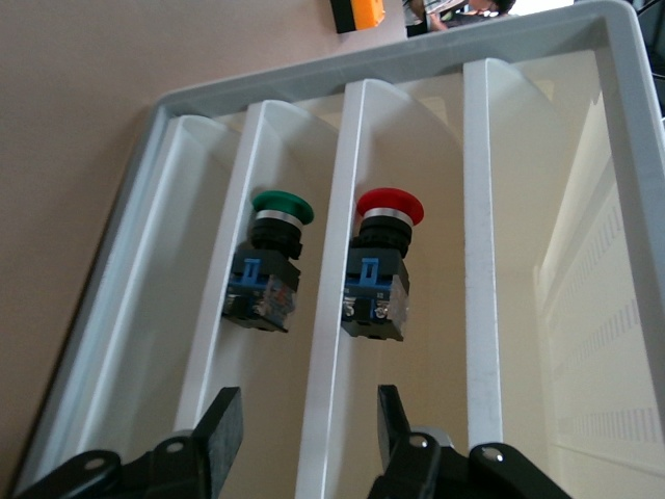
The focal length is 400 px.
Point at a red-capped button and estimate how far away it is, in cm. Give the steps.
Pixel: (387, 197)
Opposite edges: (359, 198), (423, 210)
Apparent span = sqrt((423 - 359)**2 + (210 - 198)**2) = 65 px
Physical span ~ 3.5 cm
Depth = focal length * physical span / apparent span = 400 * 3.5 / 65 = 21.5 cm
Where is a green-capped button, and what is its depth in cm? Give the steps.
Pixel: (271, 200)
Opposite edges: (256, 197), (313, 213)
Apparent span = sqrt((313 - 256)**2 + (213 - 197)**2) = 59 px
Physical span ~ 3.4 cm
Depth = focal length * physical span / apparent span = 400 * 3.4 / 59 = 23.1 cm
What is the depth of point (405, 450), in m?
0.11
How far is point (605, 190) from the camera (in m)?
0.23
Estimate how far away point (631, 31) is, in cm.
18.3
